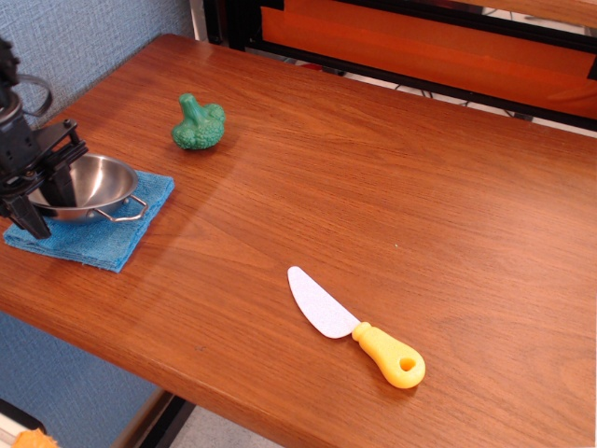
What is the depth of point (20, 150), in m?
0.384
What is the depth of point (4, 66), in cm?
34.5
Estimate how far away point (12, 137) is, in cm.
37.5
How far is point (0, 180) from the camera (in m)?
0.385
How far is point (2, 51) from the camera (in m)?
0.349
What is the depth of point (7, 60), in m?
0.357
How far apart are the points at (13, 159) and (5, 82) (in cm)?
5.3
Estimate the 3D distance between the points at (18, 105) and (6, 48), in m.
0.036
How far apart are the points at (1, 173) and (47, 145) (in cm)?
3.6
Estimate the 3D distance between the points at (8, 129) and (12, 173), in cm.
3.2
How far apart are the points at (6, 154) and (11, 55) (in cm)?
6.4
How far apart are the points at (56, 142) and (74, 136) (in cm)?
2.1
